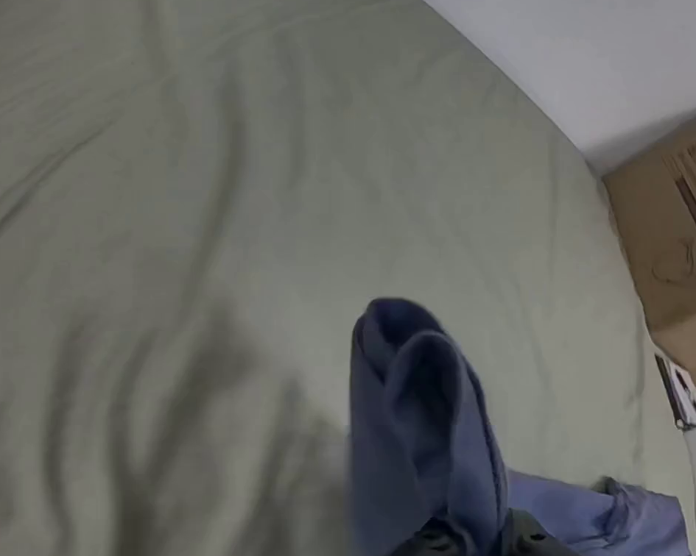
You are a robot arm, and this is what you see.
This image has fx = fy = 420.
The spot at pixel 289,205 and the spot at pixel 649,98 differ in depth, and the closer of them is the spot at pixel 289,205.
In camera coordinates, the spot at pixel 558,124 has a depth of 102.0 centimetres.
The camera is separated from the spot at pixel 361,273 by 34.1 centimetres.
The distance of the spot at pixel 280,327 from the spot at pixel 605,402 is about 44.7 centimetres.
